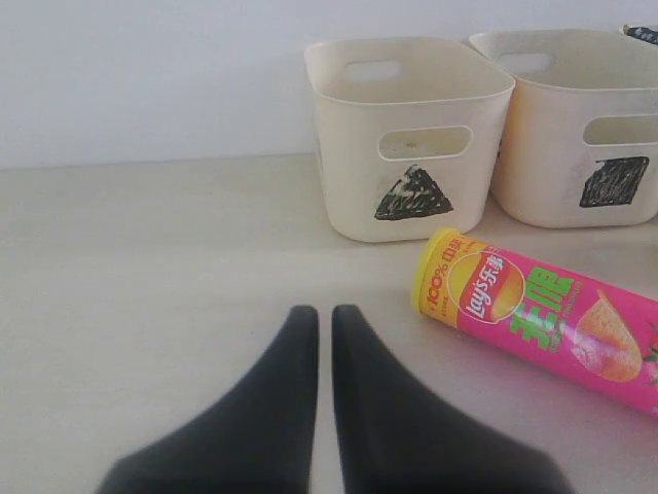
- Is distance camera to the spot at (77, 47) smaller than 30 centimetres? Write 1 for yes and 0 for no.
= 0
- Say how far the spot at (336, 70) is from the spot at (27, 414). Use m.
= 0.476
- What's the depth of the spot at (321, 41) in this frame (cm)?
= 61.7
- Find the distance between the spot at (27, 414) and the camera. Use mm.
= 333
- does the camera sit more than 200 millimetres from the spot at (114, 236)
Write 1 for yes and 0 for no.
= 1
